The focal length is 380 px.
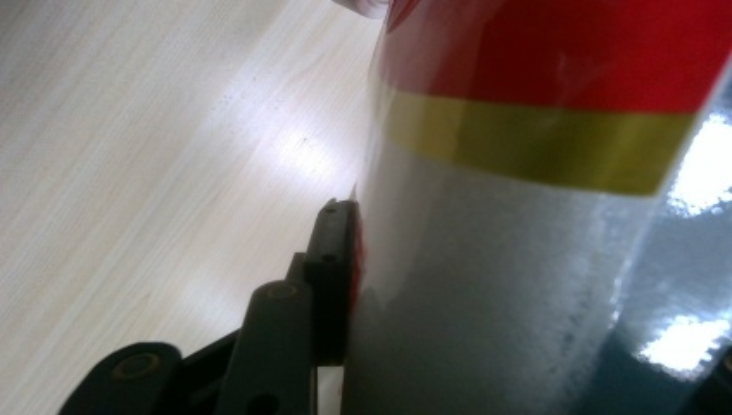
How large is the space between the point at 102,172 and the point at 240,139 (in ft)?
0.33

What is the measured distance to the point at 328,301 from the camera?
8.2 cm

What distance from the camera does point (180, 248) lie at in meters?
0.29

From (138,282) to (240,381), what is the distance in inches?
10.17

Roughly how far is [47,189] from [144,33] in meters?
0.08

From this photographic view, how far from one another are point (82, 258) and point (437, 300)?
22.7 centimetres

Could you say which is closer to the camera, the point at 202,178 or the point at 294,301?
the point at 294,301

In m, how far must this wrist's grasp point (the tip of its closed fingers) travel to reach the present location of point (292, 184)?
0.29

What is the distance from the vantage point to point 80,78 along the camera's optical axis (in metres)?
0.15

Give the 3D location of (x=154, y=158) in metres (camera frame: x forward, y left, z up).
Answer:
(0.212, 0.120, 0.028)

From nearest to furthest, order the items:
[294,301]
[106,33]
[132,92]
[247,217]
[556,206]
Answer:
[556,206] → [294,301] → [106,33] → [132,92] → [247,217]

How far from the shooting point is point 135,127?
0.19 m

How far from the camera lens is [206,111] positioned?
0.742 feet

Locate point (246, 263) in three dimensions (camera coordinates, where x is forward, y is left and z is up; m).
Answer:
(0.405, 0.129, -0.061)

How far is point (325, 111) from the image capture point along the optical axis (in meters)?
0.36

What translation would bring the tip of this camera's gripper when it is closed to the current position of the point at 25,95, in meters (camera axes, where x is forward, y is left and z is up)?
(0.028, 0.137, 0.049)

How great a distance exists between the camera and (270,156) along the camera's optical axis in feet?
1.06

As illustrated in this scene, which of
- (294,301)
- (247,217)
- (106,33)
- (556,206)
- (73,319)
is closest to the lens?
(556,206)

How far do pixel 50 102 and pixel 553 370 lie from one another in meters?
0.19

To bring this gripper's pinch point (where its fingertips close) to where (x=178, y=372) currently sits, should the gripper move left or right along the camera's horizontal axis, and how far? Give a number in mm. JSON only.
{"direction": "left", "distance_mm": 40}

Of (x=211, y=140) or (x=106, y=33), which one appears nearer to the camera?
(x=106, y=33)

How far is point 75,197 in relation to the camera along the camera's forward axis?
0.602ft

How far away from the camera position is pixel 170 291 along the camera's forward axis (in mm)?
309

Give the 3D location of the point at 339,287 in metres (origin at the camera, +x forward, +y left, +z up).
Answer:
(0.083, 0.006, -0.018)

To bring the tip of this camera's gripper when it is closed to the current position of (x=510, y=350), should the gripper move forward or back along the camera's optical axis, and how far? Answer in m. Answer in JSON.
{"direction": "back", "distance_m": 0.055}

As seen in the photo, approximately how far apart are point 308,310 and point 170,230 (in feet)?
0.76

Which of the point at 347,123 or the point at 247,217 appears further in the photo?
the point at 347,123
